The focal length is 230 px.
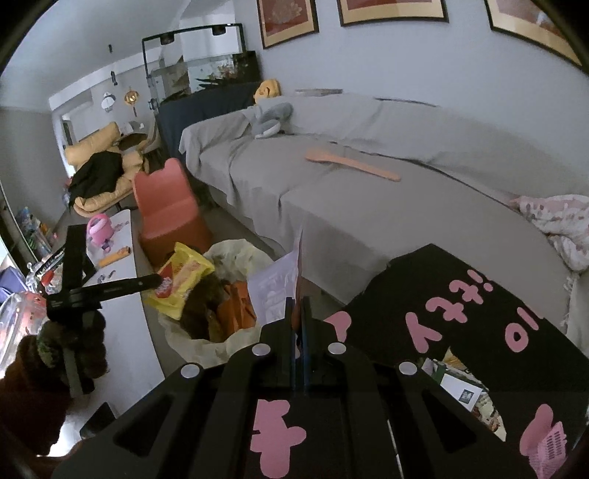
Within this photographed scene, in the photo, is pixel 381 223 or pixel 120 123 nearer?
pixel 381 223

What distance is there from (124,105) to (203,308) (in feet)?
18.545

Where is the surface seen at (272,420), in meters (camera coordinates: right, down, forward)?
(-0.026, 0.204, 0.211)

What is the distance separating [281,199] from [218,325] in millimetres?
499

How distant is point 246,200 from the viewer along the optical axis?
1028mm

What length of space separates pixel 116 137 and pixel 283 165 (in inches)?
77.30

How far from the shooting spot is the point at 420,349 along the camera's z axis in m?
0.255

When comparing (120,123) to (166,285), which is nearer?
(166,285)

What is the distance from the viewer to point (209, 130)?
4.814 feet

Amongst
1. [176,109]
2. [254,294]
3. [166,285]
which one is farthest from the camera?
[176,109]

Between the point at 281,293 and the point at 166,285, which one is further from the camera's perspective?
the point at 166,285

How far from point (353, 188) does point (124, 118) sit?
547.9 centimetres

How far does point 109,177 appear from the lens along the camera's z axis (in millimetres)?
1291

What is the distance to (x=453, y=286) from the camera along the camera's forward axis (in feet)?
1.077

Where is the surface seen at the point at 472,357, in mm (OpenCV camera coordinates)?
(249, 153, 219)

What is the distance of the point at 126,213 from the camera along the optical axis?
3.082 feet

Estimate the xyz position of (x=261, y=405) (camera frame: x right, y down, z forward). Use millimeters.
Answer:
(-41, 192, 229)

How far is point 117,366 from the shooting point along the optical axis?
0.339 m

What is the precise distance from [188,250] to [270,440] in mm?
299

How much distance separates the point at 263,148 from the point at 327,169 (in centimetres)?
49.5

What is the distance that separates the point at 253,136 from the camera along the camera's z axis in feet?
4.696

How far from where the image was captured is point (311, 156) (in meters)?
0.964

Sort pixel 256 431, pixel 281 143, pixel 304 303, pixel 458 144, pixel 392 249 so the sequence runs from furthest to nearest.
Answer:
1. pixel 281 143
2. pixel 458 144
3. pixel 392 249
4. pixel 256 431
5. pixel 304 303
